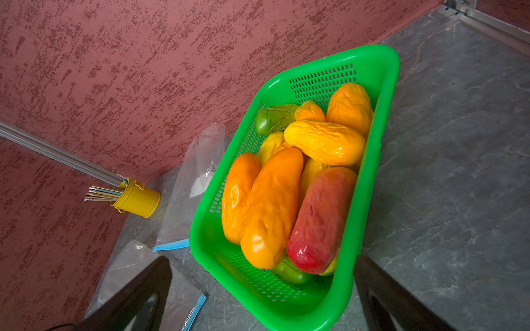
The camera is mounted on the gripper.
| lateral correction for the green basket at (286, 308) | right |
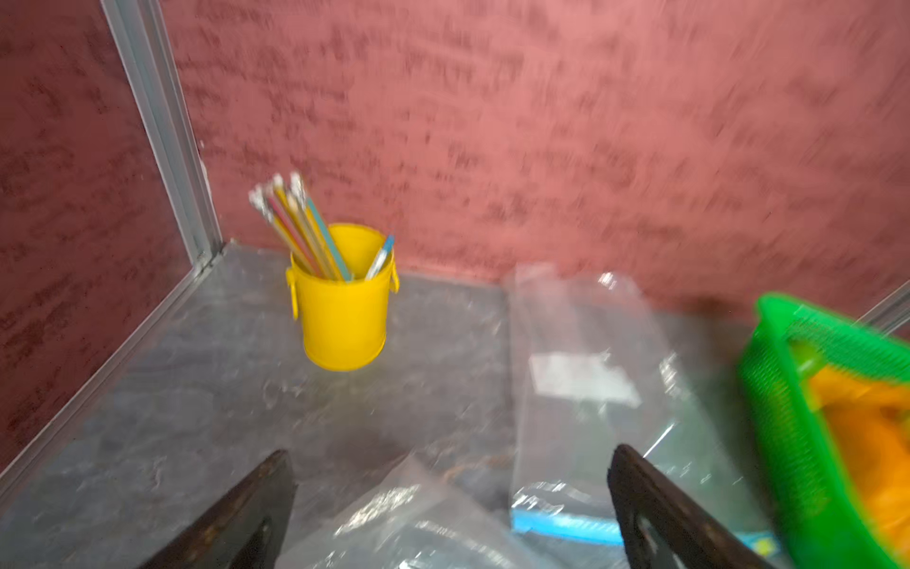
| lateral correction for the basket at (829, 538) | right |
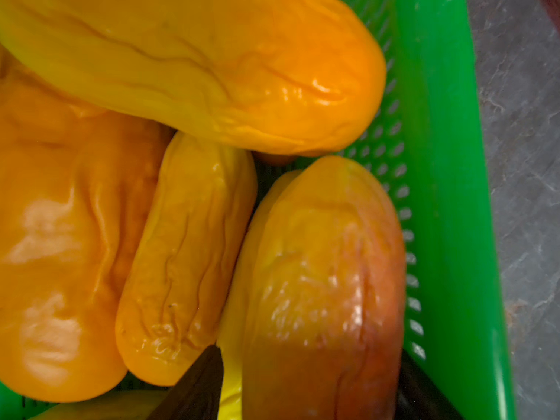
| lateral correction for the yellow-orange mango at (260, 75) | left |
